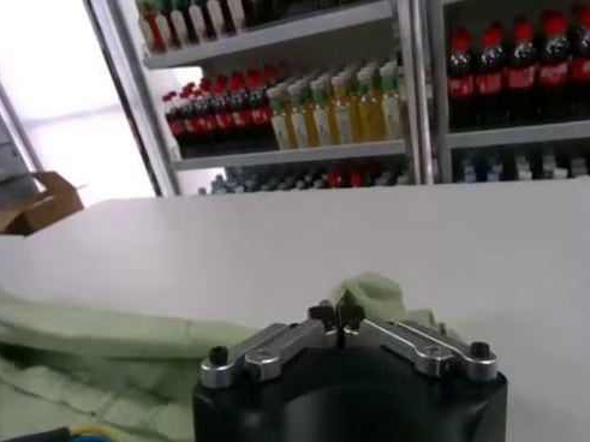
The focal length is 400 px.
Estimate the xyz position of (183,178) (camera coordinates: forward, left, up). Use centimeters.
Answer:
(240.3, 65.1, 25.0)

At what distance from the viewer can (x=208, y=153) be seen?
145.1 cm

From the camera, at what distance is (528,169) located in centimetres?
104.7

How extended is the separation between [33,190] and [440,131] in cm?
300.8

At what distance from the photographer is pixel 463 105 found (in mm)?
1016

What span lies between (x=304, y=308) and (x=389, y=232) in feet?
0.547

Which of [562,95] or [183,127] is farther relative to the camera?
[183,127]

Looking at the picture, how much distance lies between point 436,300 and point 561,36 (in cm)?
85.9

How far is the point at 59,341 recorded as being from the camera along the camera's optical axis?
15.29 inches

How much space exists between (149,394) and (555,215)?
0.473m

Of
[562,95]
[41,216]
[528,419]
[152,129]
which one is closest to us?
[528,419]

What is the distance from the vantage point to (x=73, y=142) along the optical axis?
106.21 inches

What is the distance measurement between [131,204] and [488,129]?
2.912 feet

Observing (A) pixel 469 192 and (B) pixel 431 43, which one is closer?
(A) pixel 469 192

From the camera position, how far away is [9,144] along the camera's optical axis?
2928 millimetres

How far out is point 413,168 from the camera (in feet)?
3.353

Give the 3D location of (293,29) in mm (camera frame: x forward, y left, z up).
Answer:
(1111, 1, 531)

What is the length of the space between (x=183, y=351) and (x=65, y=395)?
0.127m

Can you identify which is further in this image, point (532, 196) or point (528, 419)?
point (532, 196)

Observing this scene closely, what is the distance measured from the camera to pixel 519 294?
35.1cm

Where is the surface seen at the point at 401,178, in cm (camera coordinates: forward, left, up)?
(122.9, -33.7, 13.3)

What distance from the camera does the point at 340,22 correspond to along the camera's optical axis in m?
1.050

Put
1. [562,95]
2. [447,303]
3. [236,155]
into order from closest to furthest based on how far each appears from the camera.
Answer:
1. [447,303]
2. [562,95]
3. [236,155]
